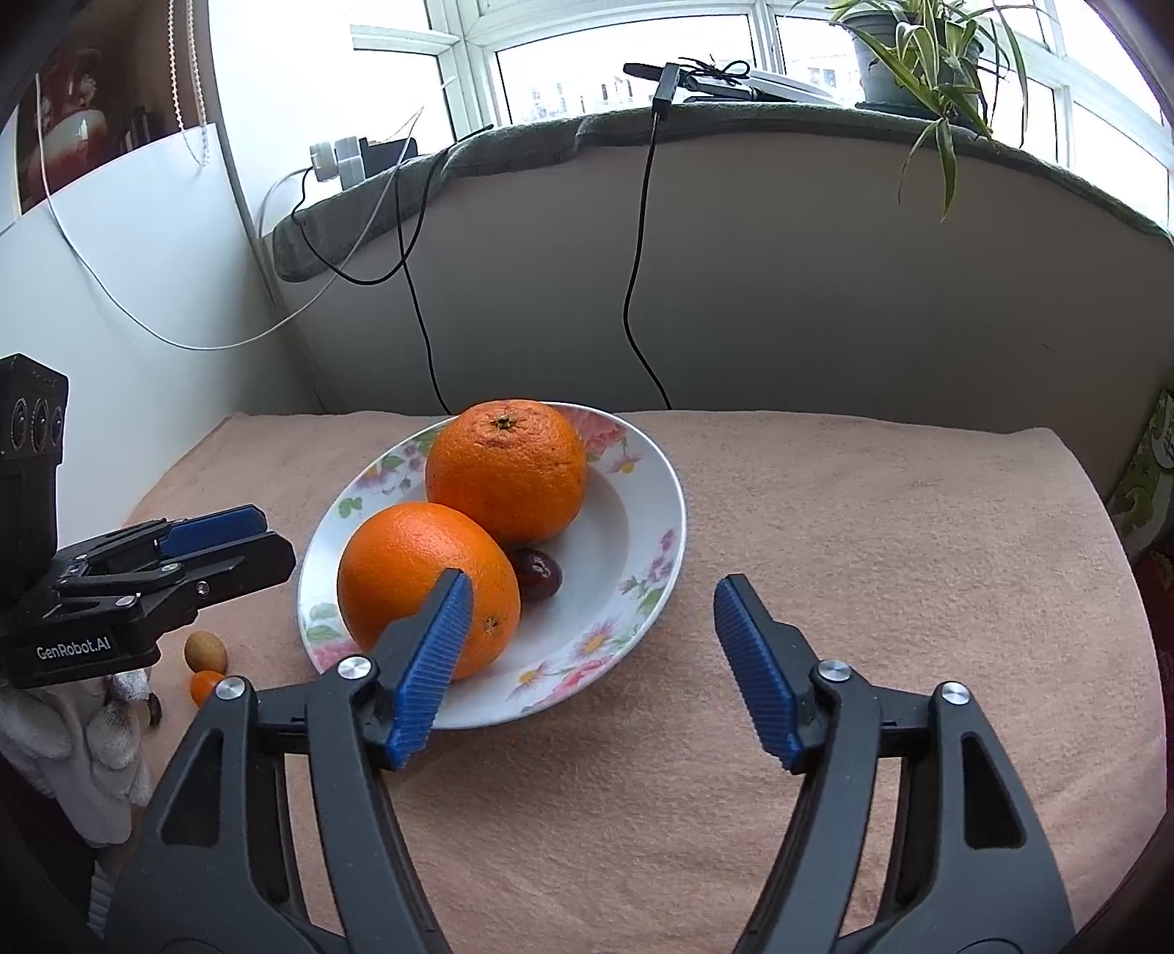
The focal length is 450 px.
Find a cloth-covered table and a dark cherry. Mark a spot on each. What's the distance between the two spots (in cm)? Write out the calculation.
Cloth-covered table: at (880, 551), depth ≈ 17.3 cm
Dark cherry: at (539, 573), depth ≈ 18.0 cm
Difference across the image ≈ 15.3 cm
Depth difference = 18.0 - 17.3 = 0.7 cm
Straight-line distance = √(difference across the image² + depth difference²) = √(15.3² + 0.7²) = 15.3 cm
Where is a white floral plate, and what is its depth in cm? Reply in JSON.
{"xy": [646, 514], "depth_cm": 18.8}
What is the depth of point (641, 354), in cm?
38.9
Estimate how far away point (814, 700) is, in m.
0.067
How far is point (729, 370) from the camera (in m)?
0.392
